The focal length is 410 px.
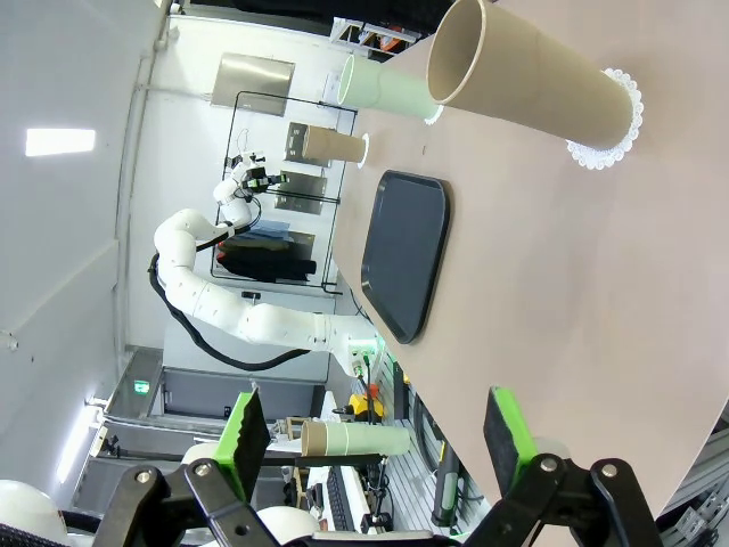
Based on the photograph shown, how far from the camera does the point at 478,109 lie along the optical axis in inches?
10.47

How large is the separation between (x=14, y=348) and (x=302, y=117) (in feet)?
11.30

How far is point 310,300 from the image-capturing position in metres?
4.63

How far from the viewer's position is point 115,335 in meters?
4.04

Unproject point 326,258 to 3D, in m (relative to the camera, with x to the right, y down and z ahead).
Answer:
(-0.433, -0.301, 4.572)

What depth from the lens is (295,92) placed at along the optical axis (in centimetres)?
396.6

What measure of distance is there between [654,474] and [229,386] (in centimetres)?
503.6

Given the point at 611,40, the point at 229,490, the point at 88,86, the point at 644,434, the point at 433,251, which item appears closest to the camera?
the point at 229,490

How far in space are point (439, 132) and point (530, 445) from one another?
1.994ft

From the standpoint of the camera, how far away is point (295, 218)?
14.324ft

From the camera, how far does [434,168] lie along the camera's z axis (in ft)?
2.08

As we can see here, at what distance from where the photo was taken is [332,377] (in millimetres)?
4752

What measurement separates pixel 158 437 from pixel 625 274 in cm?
407.2

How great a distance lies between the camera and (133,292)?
423.0 cm

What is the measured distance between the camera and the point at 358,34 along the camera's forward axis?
10.533 feet

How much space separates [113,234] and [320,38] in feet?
9.76

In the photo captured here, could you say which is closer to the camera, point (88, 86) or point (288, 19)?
point (88, 86)

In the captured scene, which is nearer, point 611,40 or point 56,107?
point 611,40

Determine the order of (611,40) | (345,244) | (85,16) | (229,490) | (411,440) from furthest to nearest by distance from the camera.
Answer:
(85,16), (345,244), (411,440), (611,40), (229,490)

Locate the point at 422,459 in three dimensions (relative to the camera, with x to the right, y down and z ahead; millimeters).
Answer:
(129, 395, 868)

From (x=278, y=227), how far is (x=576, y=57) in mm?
4180

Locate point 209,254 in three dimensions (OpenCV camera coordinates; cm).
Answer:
(-173.2, -33.7, 434.0)

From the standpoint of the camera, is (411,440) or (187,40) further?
(187,40)
